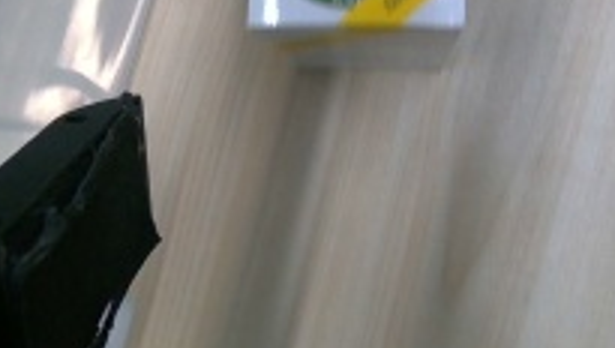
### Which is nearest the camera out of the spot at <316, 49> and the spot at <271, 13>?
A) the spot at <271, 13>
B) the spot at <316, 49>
A

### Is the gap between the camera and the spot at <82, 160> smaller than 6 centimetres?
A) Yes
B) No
B

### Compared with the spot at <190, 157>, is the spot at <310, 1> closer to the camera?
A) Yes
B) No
A

